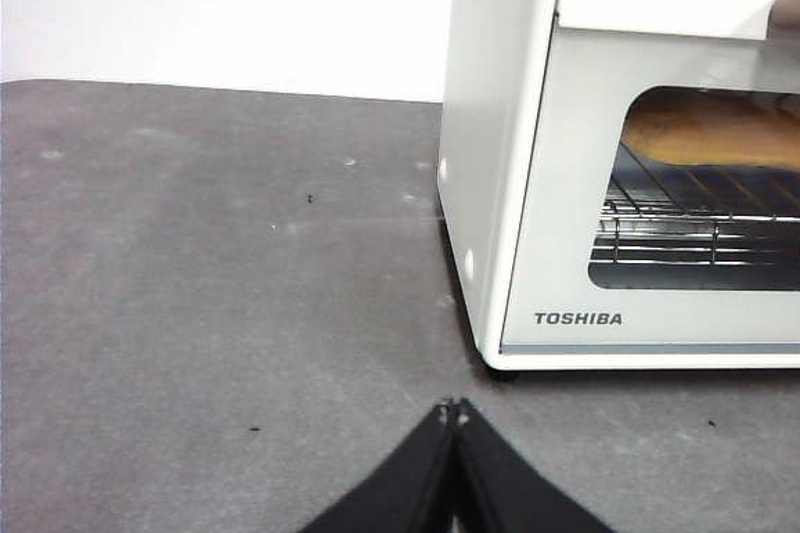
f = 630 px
### How far forward is the oven located at column 601, row 182, measured from the fingertips along where the gripper points? Use a full sentence.
The axial distance from the jaws to the oven located at column 601, row 182 is 13.8 cm.

### Must the jaws be moved left so they line up with the oven located at column 601, row 182?
nope

### Looking at this wrist-camera photo, should the end effector go up or down to be pointed right at the oven located at column 601, row 182? Use a full sentence.
For the jaws to point directly at the oven located at column 601, row 182, the camera frame direction is up.

